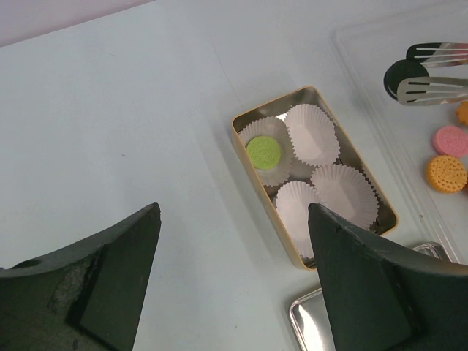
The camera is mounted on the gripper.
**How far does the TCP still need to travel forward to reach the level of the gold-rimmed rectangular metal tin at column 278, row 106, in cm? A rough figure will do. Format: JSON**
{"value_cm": 21}

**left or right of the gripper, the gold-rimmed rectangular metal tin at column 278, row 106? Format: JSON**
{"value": "right"}

